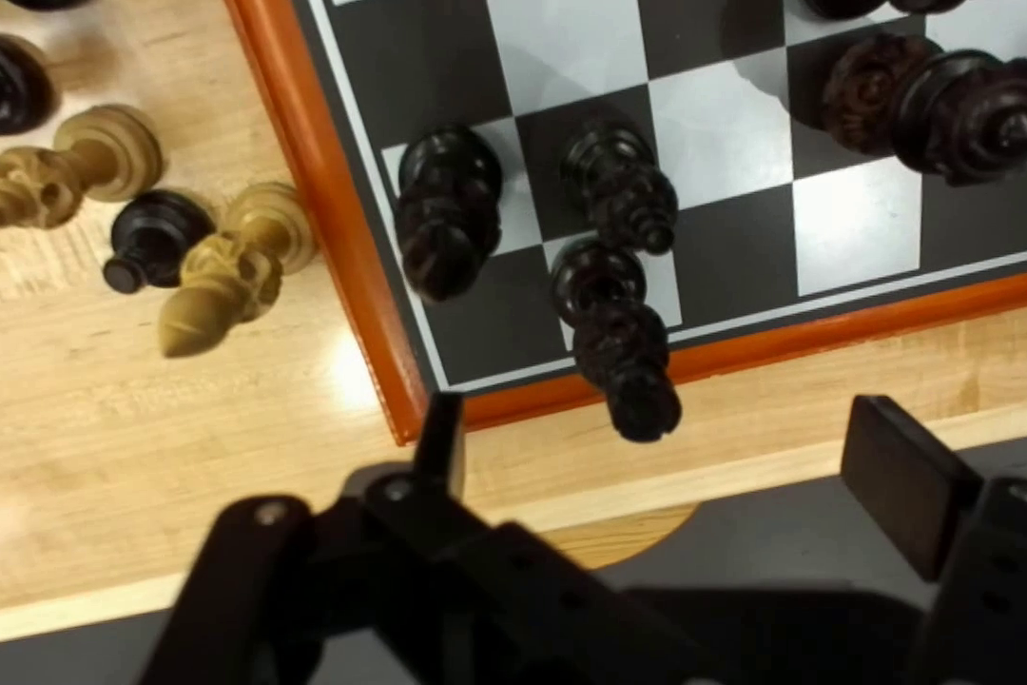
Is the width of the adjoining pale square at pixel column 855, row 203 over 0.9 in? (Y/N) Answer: Y
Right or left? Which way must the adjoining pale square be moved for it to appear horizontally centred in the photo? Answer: left
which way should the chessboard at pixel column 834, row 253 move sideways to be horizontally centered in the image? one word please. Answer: left
